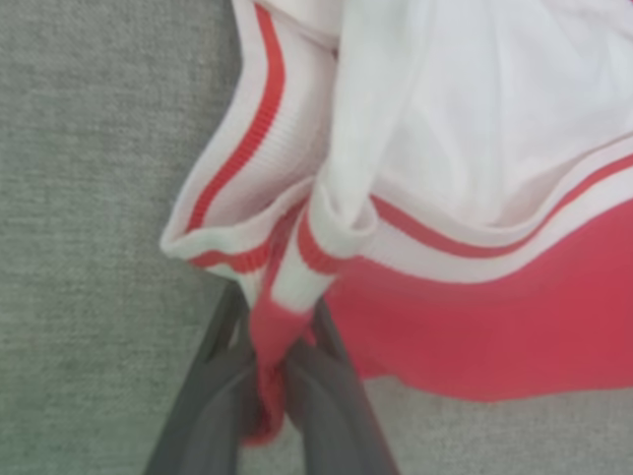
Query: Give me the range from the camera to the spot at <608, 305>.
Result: 156 millimetres
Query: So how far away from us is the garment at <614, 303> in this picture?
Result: 157 millimetres
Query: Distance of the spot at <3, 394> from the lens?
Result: 92 millimetres
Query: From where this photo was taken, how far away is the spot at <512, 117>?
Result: 129 millimetres
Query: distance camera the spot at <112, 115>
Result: 101 millimetres
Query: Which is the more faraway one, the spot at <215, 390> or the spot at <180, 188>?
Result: The spot at <180, 188>
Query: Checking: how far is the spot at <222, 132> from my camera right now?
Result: 101 millimetres
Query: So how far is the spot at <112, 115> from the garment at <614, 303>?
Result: 153 millimetres
